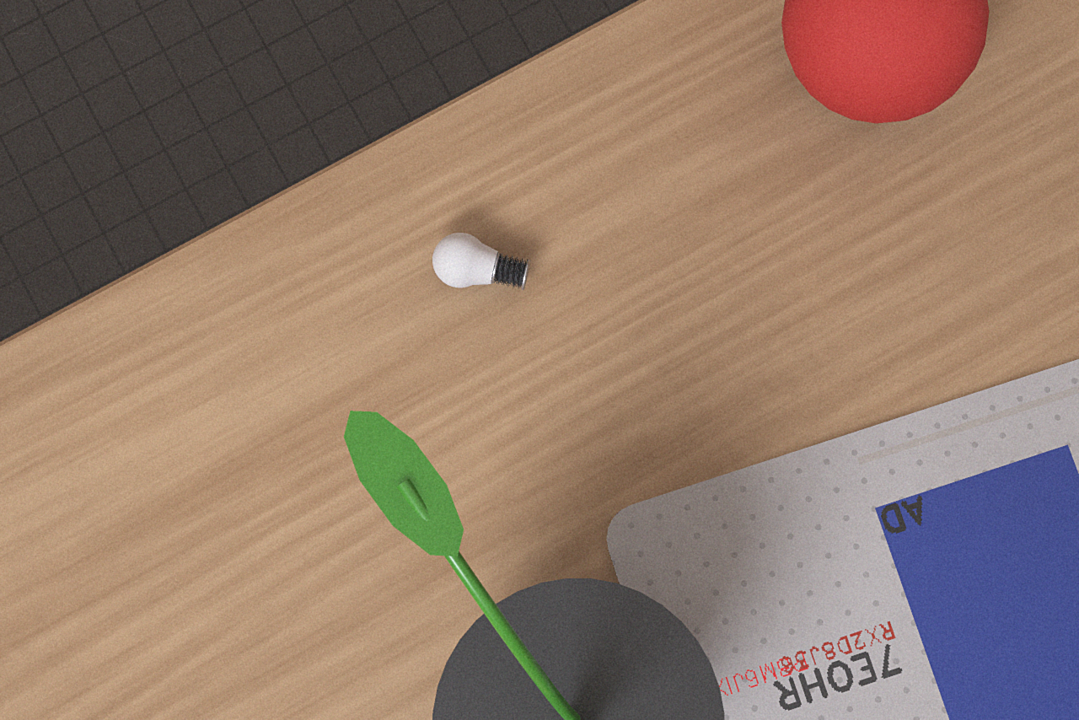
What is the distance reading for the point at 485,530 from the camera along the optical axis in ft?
1.846

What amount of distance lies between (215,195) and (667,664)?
101.5cm

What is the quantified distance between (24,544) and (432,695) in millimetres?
155

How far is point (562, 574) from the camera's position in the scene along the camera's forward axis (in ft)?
1.839

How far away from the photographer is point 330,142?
1414mm

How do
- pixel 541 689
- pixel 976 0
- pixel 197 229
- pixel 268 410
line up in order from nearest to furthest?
1. pixel 541 689
2. pixel 976 0
3. pixel 268 410
4. pixel 197 229

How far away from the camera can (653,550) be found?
1.838ft

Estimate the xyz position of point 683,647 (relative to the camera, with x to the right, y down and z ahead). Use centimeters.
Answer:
(4.4, 8.7, 47.7)

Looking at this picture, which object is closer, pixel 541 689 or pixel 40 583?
pixel 541 689

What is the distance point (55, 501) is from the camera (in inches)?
22.18

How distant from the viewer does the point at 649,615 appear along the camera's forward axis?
0.479 metres

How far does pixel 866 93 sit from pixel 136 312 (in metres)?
0.271

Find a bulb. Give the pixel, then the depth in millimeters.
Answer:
[475, 263], 558 millimeters

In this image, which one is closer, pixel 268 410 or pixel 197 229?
pixel 268 410

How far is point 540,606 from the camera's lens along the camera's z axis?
479 millimetres

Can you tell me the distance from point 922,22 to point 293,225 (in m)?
0.233

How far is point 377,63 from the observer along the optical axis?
4.672 ft

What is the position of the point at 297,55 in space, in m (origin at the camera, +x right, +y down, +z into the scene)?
(-0.219, -0.276, 1.425)
